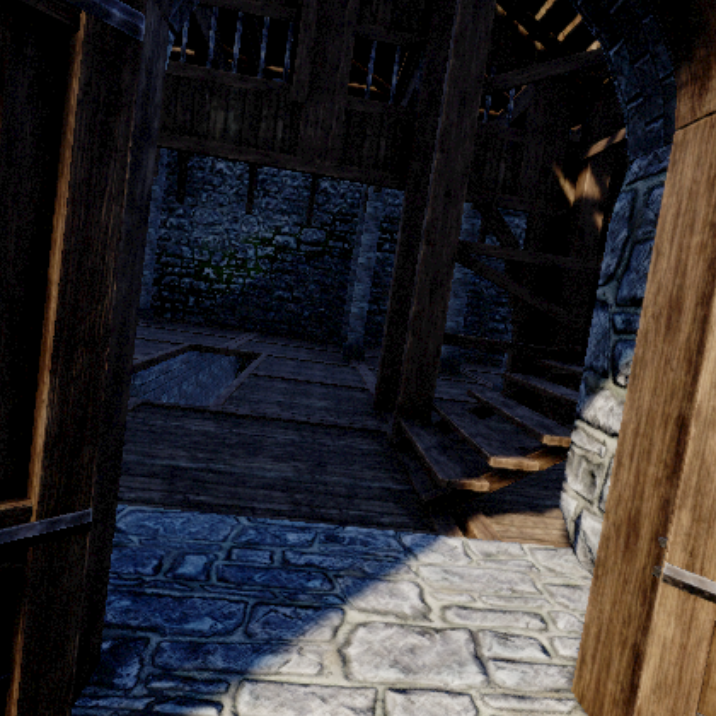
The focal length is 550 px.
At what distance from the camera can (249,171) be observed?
58.0 feet

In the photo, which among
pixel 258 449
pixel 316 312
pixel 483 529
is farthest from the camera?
pixel 316 312

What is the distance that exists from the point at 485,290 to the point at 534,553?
16.5 metres

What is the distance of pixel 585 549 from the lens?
321 centimetres

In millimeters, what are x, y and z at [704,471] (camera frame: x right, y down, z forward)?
(927, 301, 1414)

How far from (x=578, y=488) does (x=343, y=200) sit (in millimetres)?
16800

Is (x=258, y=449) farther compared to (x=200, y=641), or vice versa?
(x=258, y=449)

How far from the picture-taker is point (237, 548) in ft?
9.56

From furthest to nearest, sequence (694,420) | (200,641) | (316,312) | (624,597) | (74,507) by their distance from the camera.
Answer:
1. (316,312)
2. (200,641)
3. (624,597)
4. (694,420)
5. (74,507)

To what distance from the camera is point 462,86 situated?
5.16m

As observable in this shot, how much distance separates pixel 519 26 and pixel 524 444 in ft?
18.2

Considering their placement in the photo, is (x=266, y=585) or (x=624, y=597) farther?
(x=266, y=585)

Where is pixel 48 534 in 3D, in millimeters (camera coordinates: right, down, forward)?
(-694, 396, 1270)

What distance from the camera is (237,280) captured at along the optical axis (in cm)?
1888

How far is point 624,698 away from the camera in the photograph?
1.70 meters

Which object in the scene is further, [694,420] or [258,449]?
[258,449]

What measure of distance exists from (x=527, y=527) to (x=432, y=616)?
5.32 ft

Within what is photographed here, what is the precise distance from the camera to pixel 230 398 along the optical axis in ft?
22.9

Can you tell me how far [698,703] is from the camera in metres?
1.42

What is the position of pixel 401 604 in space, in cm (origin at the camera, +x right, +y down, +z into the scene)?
(21, 115, 256)

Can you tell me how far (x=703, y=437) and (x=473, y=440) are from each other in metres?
2.69

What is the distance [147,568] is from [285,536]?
777mm

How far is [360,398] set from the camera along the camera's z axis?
27.2ft
